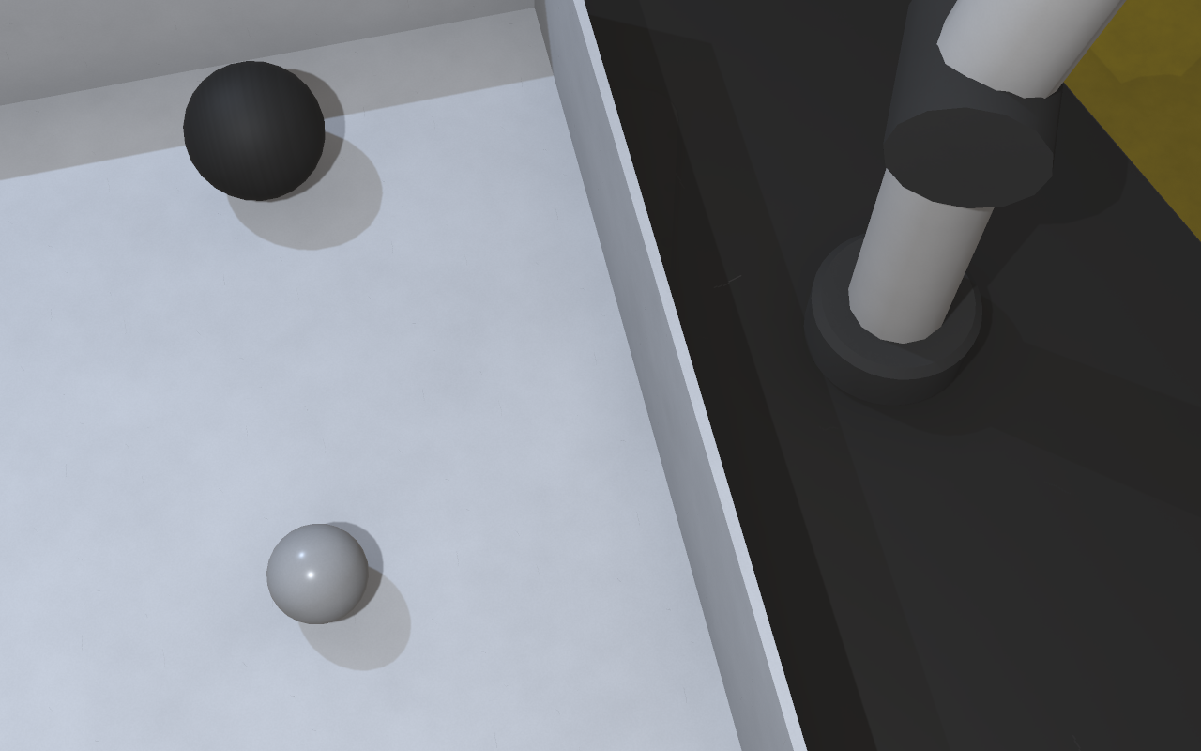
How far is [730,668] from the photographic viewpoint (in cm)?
62.4

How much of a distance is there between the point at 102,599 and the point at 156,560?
2.8cm

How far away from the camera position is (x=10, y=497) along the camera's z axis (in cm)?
68.7

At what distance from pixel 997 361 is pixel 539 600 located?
0.810 ft

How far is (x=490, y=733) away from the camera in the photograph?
642 millimetres

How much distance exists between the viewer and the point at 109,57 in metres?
0.769

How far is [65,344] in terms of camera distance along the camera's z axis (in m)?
0.721

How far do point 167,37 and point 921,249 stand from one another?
1.300 ft

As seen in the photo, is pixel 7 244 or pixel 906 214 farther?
pixel 7 244

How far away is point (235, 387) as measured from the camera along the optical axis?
2.336 feet

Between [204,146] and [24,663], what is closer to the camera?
[24,663]

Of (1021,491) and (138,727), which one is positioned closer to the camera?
(138,727)

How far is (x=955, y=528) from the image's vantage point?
688mm

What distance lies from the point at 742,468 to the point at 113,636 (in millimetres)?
288

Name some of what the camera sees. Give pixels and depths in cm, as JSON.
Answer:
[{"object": "ball", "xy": [317, 574], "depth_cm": 62.9}]

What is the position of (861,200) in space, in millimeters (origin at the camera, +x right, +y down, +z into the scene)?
(131, -88, 764)

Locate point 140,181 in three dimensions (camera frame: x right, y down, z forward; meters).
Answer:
(-0.230, -0.097, 0.762)

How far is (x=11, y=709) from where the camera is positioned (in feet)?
2.116
